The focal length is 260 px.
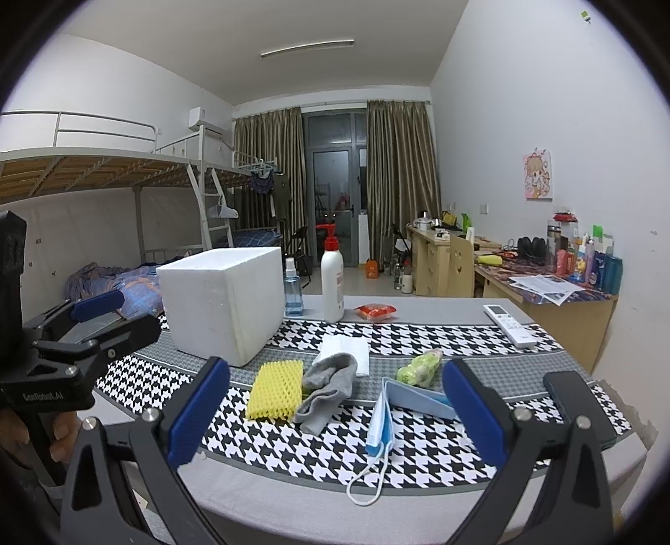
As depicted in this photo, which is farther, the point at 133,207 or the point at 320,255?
the point at 320,255

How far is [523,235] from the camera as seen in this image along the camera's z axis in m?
1.391

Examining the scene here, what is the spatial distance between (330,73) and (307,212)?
2.333 metres

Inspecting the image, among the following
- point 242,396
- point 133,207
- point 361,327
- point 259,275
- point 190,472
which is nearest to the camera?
point 190,472

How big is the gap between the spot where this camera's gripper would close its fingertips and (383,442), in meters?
0.148

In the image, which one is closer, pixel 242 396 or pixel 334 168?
pixel 242 396

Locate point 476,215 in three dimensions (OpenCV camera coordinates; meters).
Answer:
(1.410, -0.697, 2.227)

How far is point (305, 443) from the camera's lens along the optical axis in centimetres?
23.8

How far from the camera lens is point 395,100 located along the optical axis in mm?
3258

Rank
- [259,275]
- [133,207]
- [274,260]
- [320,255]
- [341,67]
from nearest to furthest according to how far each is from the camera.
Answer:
[259,275]
[274,260]
[133,207]
[341,67]
[320,255]

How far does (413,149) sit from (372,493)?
13.641ft

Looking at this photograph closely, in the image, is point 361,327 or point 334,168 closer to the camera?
point 361,327

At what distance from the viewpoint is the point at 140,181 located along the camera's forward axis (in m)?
1.853

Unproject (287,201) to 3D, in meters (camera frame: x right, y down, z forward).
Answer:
(-0.761, -1.305, 3.820)

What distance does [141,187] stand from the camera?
205.2 centimetres

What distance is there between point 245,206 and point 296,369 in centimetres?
426.4

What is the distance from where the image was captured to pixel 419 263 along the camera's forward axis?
269.7 centimetres

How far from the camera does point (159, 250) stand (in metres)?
2.179

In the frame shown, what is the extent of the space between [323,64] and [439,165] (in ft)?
7.539

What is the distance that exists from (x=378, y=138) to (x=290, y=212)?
1823 mm

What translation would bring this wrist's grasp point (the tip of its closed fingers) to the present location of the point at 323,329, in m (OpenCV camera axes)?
(-0.025, 0.052, 0.379)

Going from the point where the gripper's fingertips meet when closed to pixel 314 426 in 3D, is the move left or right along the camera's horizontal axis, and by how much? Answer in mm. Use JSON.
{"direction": "left", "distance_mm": 24}

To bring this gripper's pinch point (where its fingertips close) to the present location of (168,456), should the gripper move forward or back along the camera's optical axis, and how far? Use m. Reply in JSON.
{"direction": "back", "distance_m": 0.077}

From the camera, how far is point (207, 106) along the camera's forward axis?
2898 millimetres

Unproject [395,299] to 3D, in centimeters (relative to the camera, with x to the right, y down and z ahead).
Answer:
(15.3, 3.6, 64.9)

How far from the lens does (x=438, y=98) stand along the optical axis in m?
2.784

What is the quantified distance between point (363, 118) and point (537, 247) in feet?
11.884
